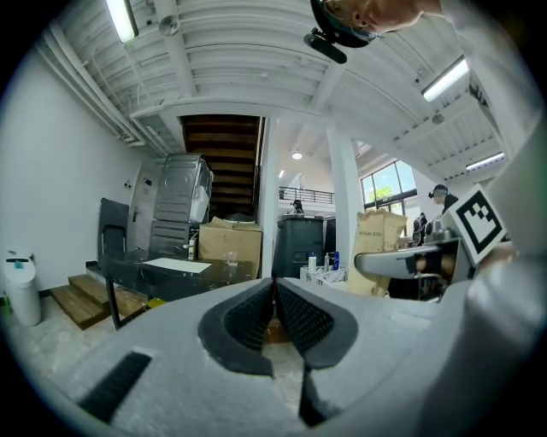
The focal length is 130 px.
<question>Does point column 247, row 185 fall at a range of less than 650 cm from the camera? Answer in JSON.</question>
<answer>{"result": true}</answer>
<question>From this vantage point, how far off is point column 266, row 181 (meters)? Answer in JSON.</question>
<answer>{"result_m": 1.390}</answer>
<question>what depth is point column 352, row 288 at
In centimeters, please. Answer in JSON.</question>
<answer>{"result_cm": 15.0}</answer>
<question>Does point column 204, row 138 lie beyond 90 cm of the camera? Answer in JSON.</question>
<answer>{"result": true}</answer>
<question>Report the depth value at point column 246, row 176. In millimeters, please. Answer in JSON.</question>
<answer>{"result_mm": 2483}</answer>
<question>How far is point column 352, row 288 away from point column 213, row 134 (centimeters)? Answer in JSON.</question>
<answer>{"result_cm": 245.9}</answer>
